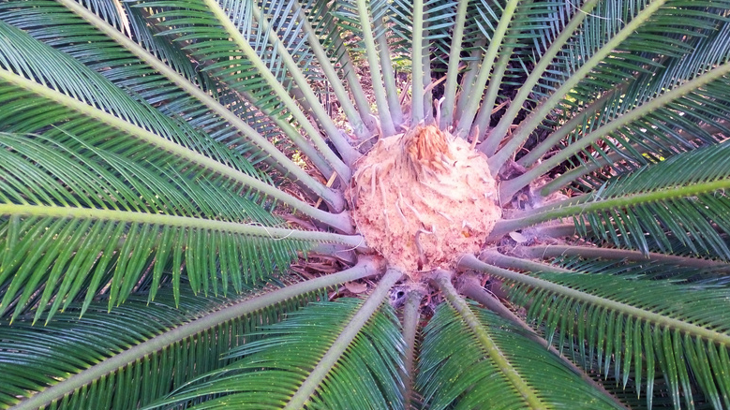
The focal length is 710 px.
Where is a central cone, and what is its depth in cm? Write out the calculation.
Position in the image: (424, 198)
Edge pixels: (352, 178), (497, 221)
Size in the image = sqrt((497 - 352)**2 + (221 - 178)**2) = 151 px
Actual size ~ 23.0 cm
Distance = focal length * actual size / size in the image = 710 * 23.0 / 151 = 108.1 cm
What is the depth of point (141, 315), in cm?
86.1
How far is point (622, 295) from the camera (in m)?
0.836
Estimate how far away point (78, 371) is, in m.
0.789
